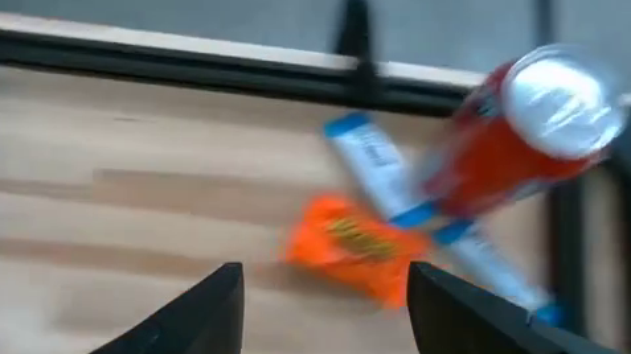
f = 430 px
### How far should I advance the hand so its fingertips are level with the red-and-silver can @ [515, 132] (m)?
About 0.103 metres.

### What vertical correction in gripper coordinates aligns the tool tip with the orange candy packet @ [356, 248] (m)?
Down 0.071 metres.

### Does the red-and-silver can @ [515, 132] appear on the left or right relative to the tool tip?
Right.

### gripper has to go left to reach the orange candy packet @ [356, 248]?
Nope.

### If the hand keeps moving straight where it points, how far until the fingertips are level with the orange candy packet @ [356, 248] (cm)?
About 16.2 centimetres.

